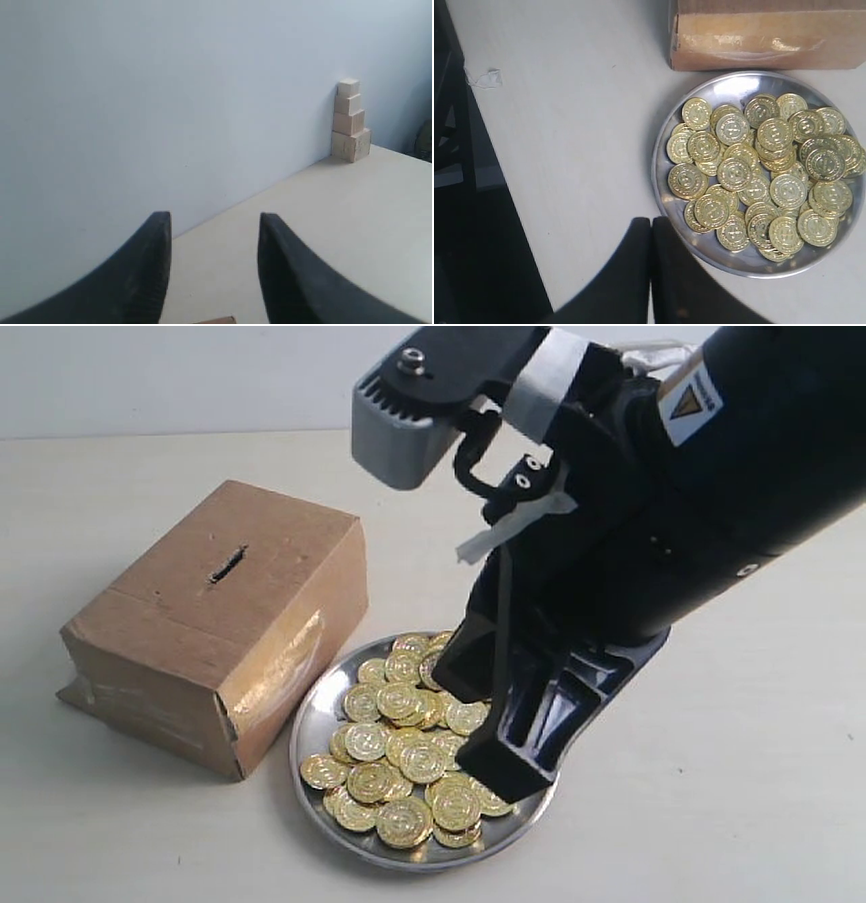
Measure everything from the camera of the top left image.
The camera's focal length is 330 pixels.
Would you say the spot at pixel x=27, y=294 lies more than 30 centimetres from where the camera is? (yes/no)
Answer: yes
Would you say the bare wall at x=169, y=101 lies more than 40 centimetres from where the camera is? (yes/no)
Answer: yes
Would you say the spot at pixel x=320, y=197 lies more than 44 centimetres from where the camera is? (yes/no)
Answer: yes
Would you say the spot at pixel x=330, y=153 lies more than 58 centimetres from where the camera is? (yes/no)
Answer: yes
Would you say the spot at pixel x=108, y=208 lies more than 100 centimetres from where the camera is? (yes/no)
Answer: no
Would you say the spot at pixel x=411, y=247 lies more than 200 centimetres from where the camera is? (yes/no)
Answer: no
